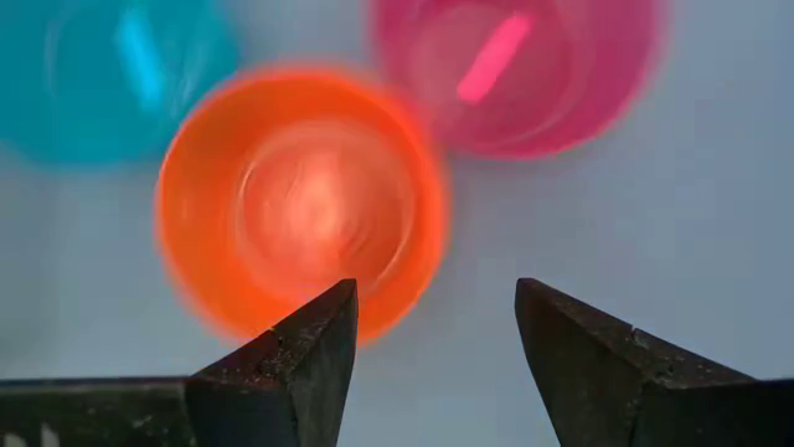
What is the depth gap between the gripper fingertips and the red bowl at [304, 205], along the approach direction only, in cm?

10.1

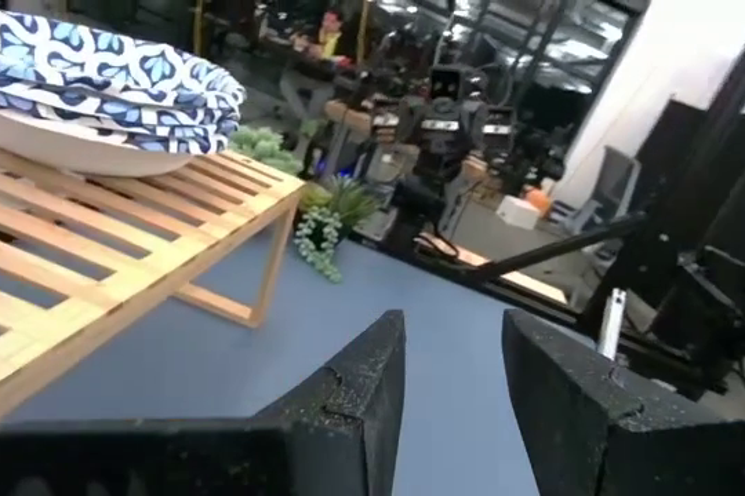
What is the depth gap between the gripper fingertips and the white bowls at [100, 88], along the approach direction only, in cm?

16.4

